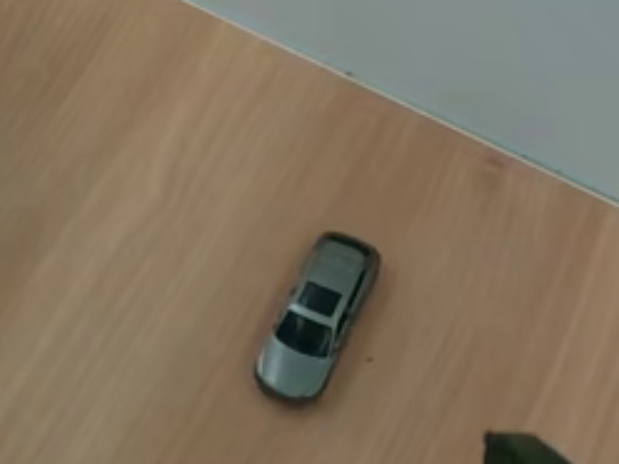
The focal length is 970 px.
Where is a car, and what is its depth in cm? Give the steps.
Pixel: (298, 360)
Opposite edges: (279, 397), (355, 240)
Size in the image = sqrt((355 - 279)^2 + (397 - 240)^2) = 174 px
Real size: about 6.4 cm
Distance from the camera = focal length * real size / size in the image = 970 * 6.4 / 174 = 35.7 cm
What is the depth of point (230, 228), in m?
0.383
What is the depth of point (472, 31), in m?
0.346
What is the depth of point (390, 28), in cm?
36.9
